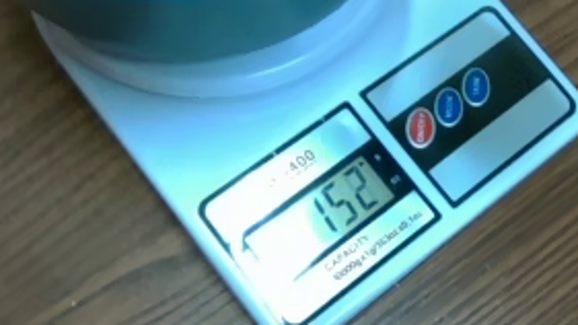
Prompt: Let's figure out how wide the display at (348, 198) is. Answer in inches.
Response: about 0.8 in

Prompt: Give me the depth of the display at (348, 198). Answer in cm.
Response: about 23.9 cm

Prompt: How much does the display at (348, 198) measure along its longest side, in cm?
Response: about 5.2 cm

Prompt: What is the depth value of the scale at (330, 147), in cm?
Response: about 24.3 cm

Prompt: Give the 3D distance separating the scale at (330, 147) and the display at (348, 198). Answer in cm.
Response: about 2.0 cm

